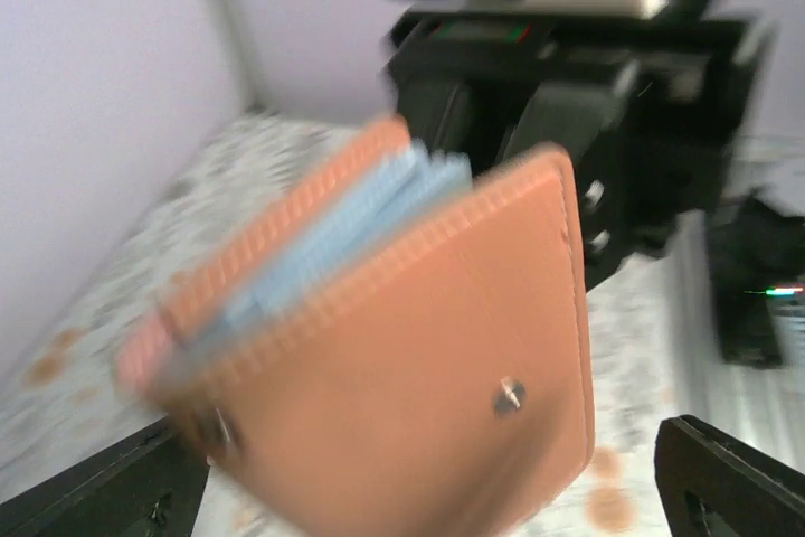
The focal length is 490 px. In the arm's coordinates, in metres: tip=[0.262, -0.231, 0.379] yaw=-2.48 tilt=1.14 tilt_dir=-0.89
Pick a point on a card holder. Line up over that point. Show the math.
Card holder: pixel (389, 408)
Spot straight below the gripper: (431, 442)
Offset right in the picture ~ -0.007 m
Offset up in the picture ~ 0.002 m
Picture right, in the arm's axes = (cos(yaw), sin(yaw)) = (cos(-2.48), sin(-2.48)) = (-0.789, -0.614)
Picture up, in the arm's axes = (-sin(yaw), cos(yaw)) = (0.614, -0.789)
Move = offset right * picture right + offset up * picture up = -0.007 * (-0.789, -0.614) + 0.002 * (0.614, -0.789) = (0.007, 0.003) m
Goal = tip + move = (0.262, -0.231) + (0.007, 0.003) = (0.269, -0.228) m
Length of the move = sqrt(0.007**2 + 0.003**2) = 0.008 m
Lined up before the move (within 0.02 m)? 0.008 < 0.02, so yes
